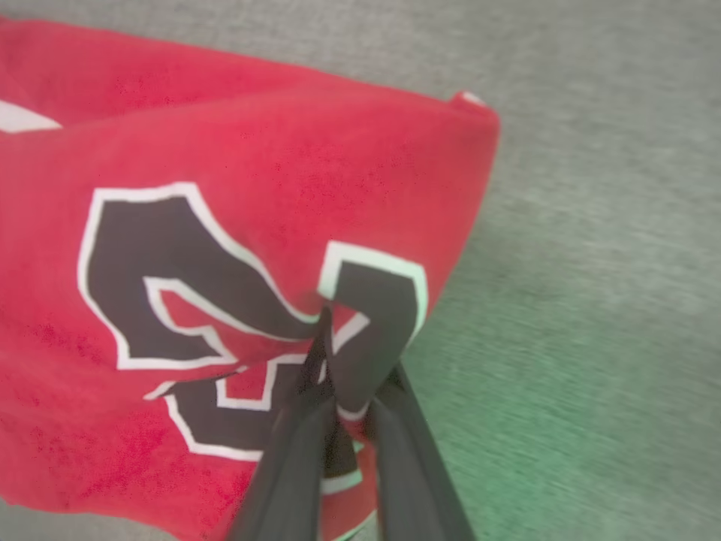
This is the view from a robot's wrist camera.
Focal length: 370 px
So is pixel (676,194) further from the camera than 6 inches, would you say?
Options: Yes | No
No
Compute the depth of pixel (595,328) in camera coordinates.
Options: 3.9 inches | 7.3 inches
3.9 inches
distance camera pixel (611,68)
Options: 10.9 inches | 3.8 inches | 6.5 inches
3.8 inches
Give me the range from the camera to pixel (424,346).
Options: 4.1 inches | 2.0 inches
4.1 inches
